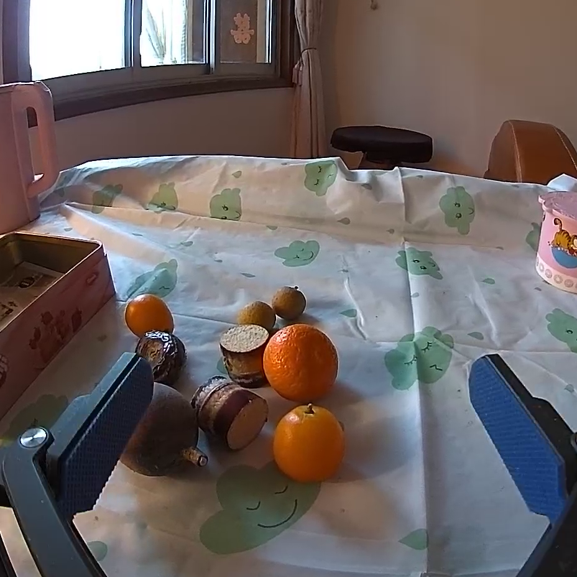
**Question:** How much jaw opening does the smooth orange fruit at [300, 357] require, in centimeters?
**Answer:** Approximately 4.3 centimeters.

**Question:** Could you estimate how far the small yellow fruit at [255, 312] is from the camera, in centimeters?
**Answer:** Estimated at 27.0 centimeters.

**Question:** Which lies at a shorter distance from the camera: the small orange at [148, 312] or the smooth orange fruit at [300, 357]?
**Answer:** Going with the smooth orange fruit.

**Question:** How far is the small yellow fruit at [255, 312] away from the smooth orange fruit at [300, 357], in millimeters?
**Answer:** Looks like 74 millimeters.

